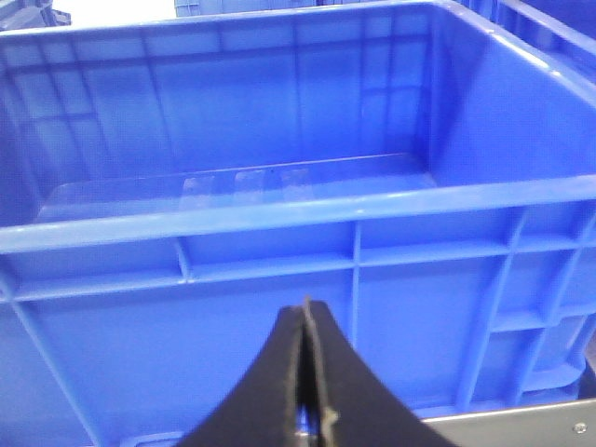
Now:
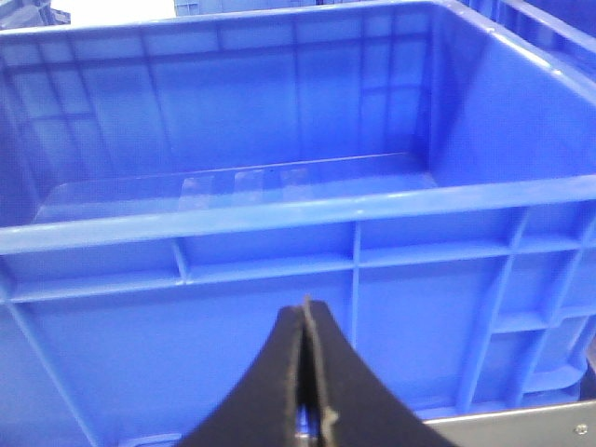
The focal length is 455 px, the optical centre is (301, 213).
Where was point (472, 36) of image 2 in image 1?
[472, 37]
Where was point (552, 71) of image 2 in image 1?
[551, 72]
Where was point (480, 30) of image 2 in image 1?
[479, 31]
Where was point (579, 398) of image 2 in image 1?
[578, 396]
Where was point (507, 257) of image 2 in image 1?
[506, 256]
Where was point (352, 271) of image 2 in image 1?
[352, 270]
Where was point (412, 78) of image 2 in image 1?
[412, 79]
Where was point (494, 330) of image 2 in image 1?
[492, 329]
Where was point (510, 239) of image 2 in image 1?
[509, 239]
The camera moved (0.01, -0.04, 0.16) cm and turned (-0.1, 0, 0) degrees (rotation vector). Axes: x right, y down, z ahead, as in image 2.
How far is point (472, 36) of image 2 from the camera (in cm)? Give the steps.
Same point in image 1: (472, 37)
Lens distortion: small
With the camera's turn undone = (472, 37) rotated by (0.1, 0, 0) degrees = (472, 36)
Disparity in x = 472 - 472 = 0 px, too small to triangulate
Depth by eye ~ 33.4 cm
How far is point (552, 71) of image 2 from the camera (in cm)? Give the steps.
Same point in image 1: (551, 72)
Lens distortion: small
With the camera's turn undone = (551, 72) rotated by (0.1, 0, 0) degrees = (551, 71)
Disparity in x = 551 - 552 = -1 px, too small to triangulate
Depth by eye ~ 25.2 cm
